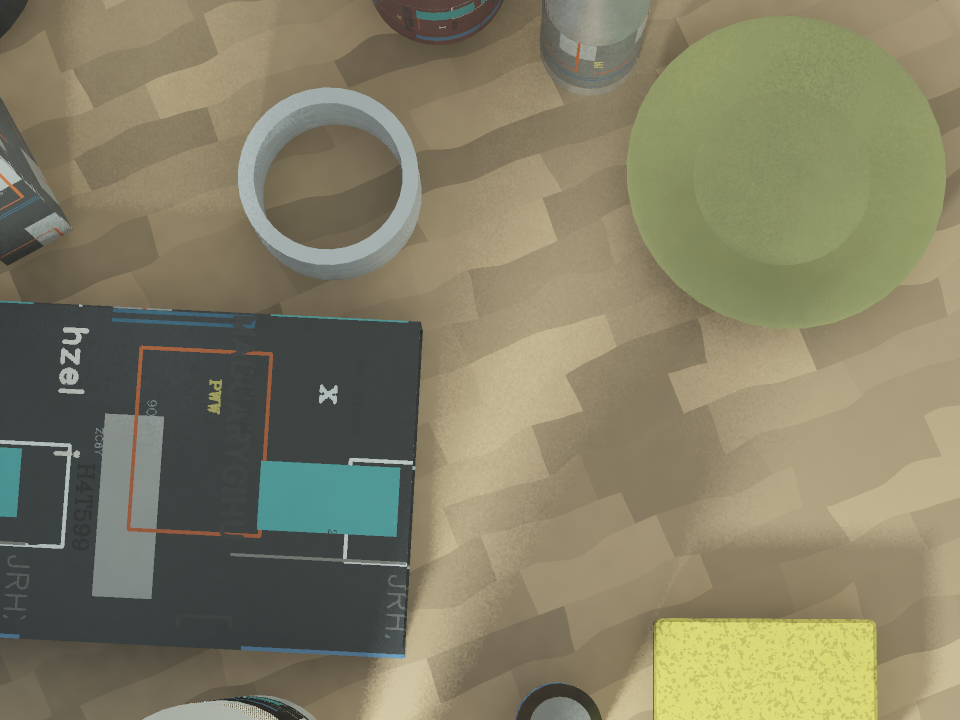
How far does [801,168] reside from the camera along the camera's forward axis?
121.2 cm

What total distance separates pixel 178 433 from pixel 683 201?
0.289 meters

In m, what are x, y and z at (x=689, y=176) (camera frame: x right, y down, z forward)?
(0.110, -0.097, 1.211)

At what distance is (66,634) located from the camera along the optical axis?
1155 millimetres

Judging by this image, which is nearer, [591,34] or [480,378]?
[591,34]

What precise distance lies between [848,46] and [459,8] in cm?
20.9

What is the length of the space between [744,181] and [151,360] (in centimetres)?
32.3

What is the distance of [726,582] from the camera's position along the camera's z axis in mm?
1188

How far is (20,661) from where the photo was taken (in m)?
1.186

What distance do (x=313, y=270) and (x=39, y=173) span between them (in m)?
0.154

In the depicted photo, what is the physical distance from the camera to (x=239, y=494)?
1163 millimetres

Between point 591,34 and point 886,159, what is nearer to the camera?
point 591,34

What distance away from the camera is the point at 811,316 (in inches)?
46.68

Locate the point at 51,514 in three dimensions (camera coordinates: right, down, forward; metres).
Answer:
(-0.217, 0.078, 1.163)

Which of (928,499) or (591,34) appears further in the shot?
(928,499)

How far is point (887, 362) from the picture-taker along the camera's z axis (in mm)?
1202

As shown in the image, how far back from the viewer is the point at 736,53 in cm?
120.9
